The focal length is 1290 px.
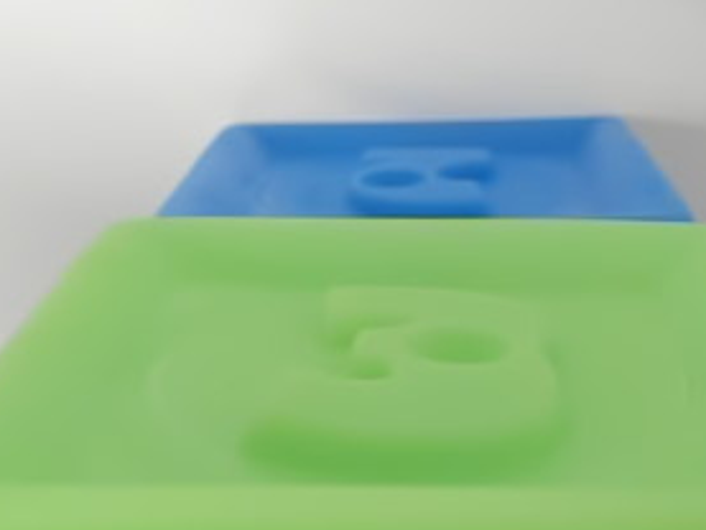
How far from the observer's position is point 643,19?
0.547ft

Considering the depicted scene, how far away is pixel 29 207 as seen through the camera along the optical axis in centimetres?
18.0

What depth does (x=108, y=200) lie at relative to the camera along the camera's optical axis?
17.9cm

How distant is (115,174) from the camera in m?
0.178

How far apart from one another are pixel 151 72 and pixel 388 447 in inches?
4.14

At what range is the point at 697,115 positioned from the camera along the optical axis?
17.0cm

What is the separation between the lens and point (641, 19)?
167 millimetres

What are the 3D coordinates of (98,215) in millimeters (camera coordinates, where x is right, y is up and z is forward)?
(-35, 7, 180)

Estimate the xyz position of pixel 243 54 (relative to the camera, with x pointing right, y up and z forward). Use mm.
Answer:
(-14, 28, 172)

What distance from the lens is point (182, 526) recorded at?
0.239ft

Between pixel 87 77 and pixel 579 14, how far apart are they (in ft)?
0.215

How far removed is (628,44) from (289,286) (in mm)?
82

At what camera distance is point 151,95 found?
6.88 inches

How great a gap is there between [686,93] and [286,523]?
0.373 feet

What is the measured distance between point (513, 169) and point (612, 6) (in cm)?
2.8

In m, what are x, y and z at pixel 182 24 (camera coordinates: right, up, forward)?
(-0.022, 0.032, 0.172)

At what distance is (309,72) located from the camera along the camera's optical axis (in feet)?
0.565

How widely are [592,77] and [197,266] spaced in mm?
80
